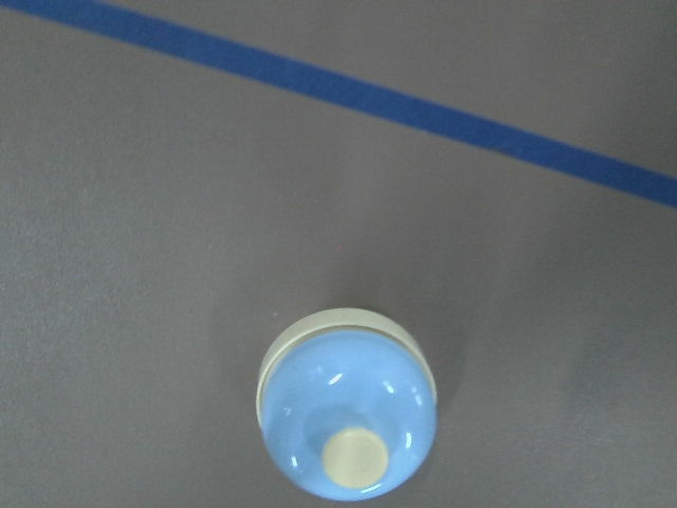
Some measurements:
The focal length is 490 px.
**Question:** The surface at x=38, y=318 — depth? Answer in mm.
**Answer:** I'd estimate 189 millimetres.

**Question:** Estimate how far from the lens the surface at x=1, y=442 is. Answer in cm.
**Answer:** Roughly 20.1 centimetres.

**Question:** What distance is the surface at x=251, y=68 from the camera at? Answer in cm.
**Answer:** Approximately 17.0 centimetres.

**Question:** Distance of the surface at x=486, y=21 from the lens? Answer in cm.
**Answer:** It's 17.0 centimetres away.

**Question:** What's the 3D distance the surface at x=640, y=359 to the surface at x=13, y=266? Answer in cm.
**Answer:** Around 25.3 centimetres, point to point.

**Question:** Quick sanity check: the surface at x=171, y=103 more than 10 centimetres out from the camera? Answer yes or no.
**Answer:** yes

